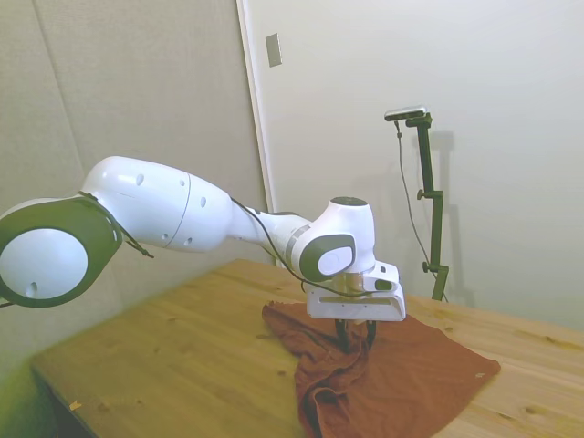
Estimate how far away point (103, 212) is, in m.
0.402
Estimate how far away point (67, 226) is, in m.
0.358
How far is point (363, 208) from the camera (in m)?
0.641
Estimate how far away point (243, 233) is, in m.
0.650
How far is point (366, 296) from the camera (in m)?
0.710
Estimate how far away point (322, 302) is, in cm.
73.9
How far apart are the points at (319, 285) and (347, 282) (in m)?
0.072
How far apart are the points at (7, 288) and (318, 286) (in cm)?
50.7
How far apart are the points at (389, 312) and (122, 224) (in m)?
0.510
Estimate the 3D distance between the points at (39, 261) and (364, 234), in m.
0.476
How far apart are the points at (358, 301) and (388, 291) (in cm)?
6.7
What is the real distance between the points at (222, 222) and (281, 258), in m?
0.198
